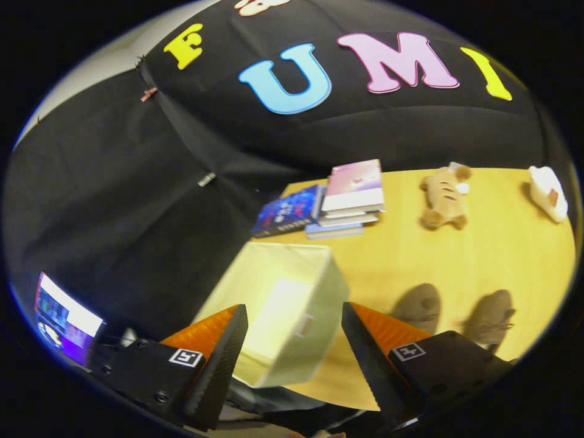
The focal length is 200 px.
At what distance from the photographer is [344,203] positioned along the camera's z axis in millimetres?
497

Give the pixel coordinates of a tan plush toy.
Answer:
(444, 198)

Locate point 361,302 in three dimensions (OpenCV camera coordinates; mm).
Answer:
(143, 197, 362)

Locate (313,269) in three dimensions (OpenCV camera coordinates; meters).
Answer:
(0.042, 0.113, 0.375)

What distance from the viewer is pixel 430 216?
391mm

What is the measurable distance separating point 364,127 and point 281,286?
26.33 inches

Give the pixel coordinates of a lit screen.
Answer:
[64, 320]

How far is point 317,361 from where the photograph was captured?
26.9cm

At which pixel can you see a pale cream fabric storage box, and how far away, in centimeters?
(320, 286), 26.8 centimeters

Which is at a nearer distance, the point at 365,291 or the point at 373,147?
the point at 365,291

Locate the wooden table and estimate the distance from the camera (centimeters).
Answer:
(447, 255), 32.9 centimeters

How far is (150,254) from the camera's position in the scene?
723 mm

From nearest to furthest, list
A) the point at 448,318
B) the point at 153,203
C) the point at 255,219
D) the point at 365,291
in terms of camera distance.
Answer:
1. the point at 448,318
2. the point at 365,291
3. the point at 153,203
4. the point at 255,219

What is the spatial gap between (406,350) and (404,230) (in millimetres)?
456

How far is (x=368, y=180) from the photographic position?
1.743 ft

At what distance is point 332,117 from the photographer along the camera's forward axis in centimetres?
64.6

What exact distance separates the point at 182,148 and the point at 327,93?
0.806m

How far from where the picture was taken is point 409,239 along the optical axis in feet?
1.376

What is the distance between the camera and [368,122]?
0.605 meters

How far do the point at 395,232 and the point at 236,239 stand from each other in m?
0.847

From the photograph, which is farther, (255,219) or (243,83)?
(255,219)

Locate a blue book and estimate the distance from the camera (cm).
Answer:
(289, 212), 64.8 cm
